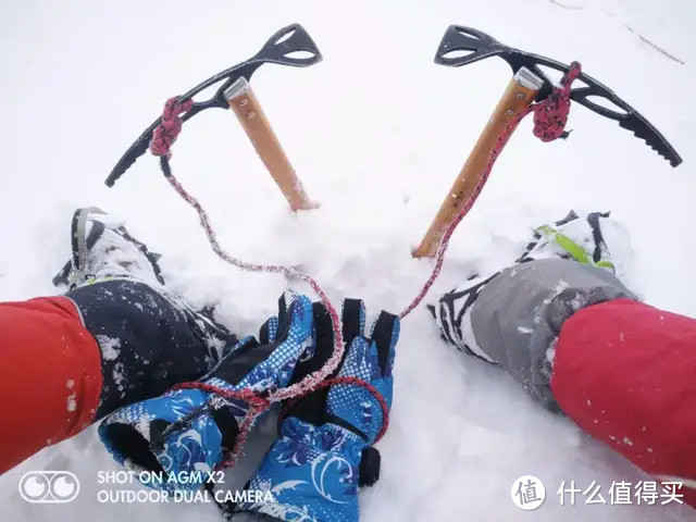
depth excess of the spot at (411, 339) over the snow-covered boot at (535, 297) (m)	0.193
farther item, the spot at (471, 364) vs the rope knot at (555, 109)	spot at (471, 364)
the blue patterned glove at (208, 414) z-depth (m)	0.636
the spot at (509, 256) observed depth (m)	0.925
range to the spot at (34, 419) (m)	0.537
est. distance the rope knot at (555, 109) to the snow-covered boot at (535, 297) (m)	0.206
